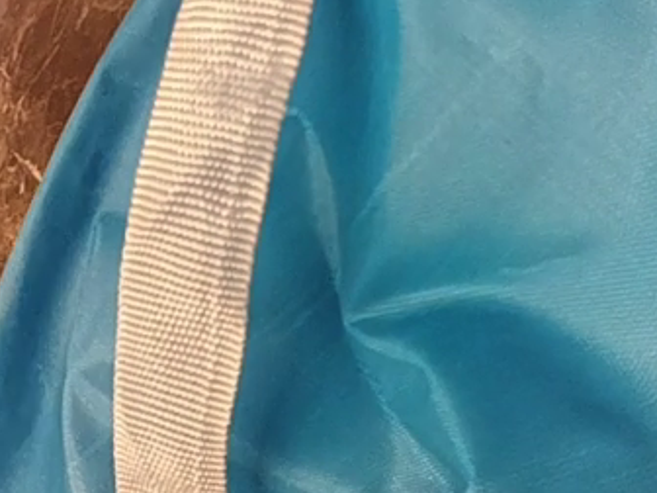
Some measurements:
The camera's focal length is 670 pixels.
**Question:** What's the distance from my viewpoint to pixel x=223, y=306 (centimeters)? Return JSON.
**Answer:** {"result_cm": 12.0}

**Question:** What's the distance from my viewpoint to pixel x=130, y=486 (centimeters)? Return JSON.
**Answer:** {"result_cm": 11.9}

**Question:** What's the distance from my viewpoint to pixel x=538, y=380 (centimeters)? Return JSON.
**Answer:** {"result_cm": 8.9}

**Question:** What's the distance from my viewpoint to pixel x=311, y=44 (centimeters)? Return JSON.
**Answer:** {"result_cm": 12.3}

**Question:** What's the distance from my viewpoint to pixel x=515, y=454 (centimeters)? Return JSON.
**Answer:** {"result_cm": 8.7}

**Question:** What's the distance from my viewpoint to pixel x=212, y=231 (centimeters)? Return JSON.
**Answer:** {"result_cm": 12.1}

